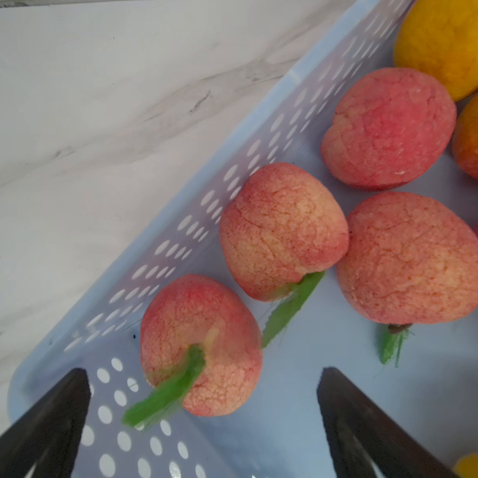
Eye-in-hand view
Give the lateral move that would center the gripper on the fruit basket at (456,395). I need it in m.
right: 0.142
How far am I from the yellow fruit at (459,38), measured at the fingertips (m)?
0.176
Work out how much the end effector should move sideways and vertically to point at the green leaf at (145,412). I need it in m.
left: 0.025 / down: 0.029
Up-down offset from the TCP line to the fruit basket, per the wrist camera (m)?
down: 0.057
